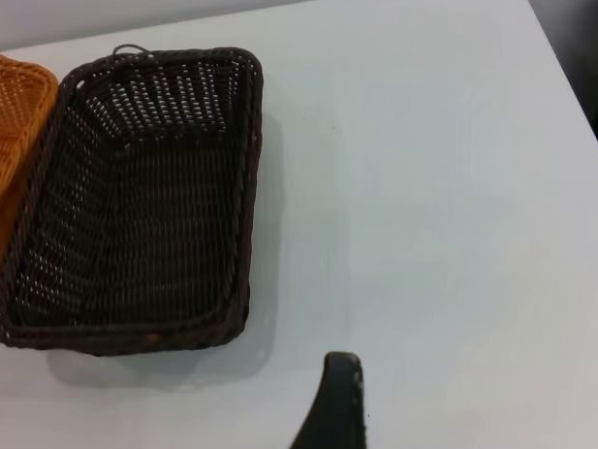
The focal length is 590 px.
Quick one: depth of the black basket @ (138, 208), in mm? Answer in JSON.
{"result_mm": 595}
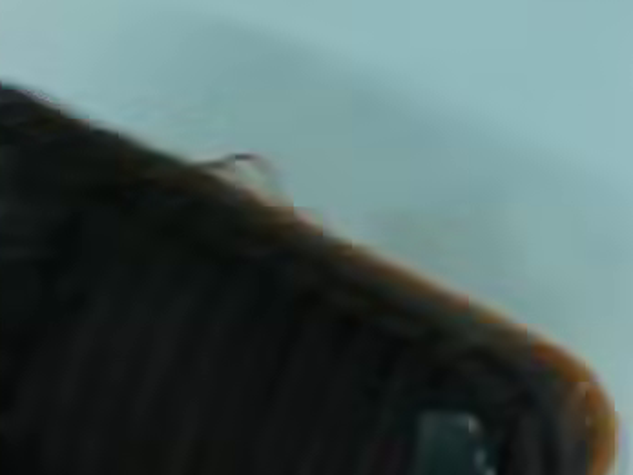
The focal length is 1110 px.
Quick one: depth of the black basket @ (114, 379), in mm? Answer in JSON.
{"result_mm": 547}
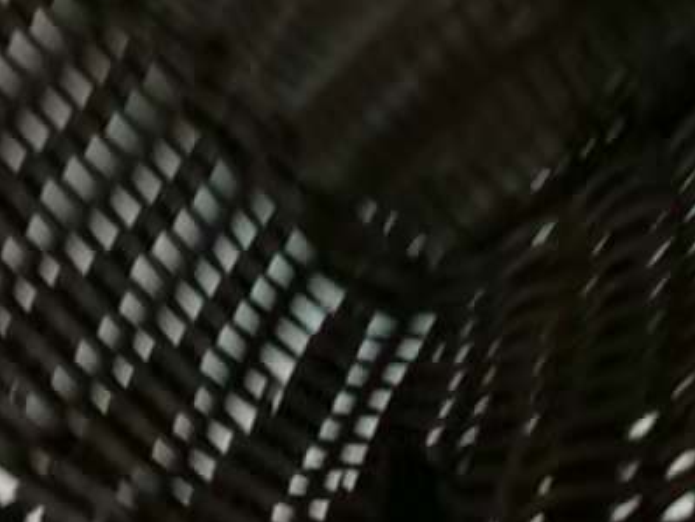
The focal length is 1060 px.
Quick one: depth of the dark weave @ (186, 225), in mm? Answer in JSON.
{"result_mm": 229}
